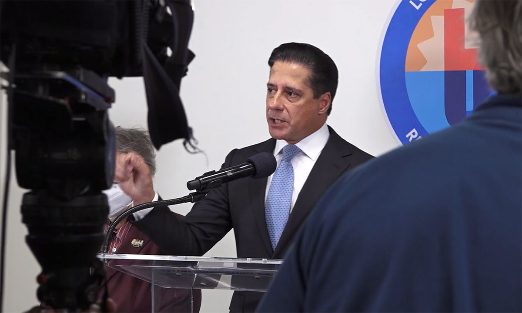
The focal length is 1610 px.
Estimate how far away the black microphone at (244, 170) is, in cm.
313.7
